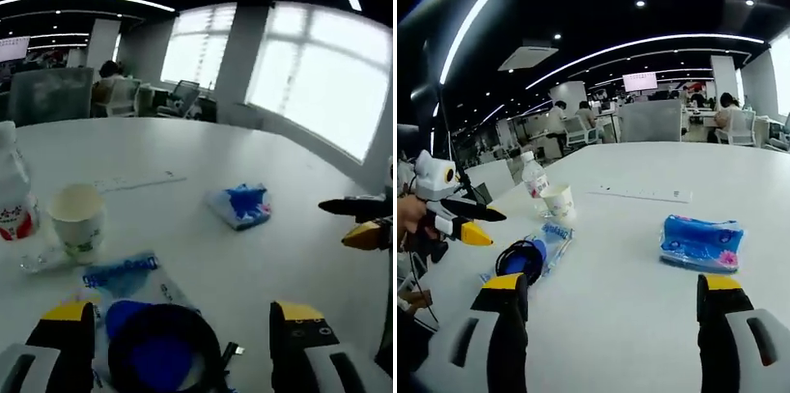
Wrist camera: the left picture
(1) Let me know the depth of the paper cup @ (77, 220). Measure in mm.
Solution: Close to 185 mm.
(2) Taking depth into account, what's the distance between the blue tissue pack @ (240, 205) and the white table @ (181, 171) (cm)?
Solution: I'd say 16.9 cm.
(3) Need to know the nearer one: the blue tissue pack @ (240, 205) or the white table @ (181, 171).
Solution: The blue tissue pack, I think.
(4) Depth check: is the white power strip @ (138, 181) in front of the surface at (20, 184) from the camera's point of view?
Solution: nope
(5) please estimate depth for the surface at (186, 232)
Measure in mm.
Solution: Its depth is about 319 mm.
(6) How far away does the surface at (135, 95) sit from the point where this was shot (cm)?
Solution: Looks like 223.2 cm.
